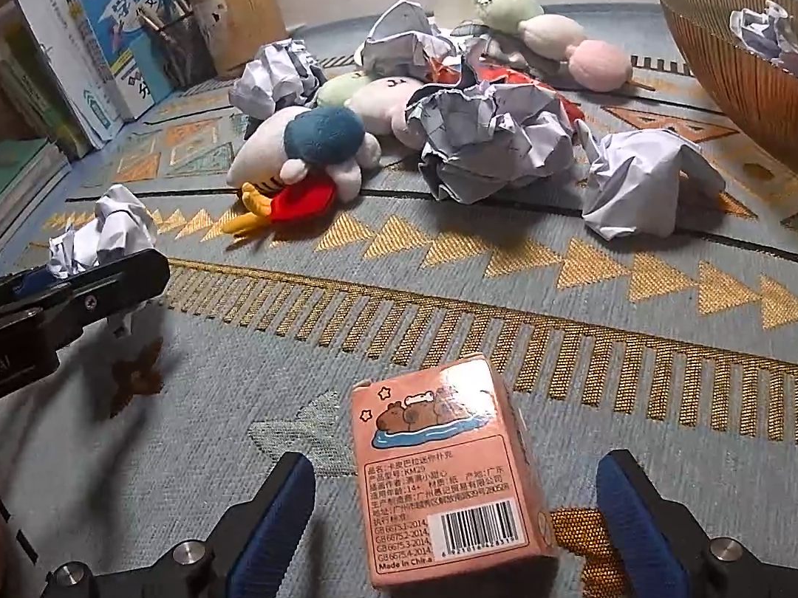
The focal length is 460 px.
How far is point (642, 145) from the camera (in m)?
0.156
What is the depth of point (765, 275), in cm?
15.0
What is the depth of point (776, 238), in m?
0.161
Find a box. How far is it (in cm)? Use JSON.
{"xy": [448, 490], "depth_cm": 10.4}
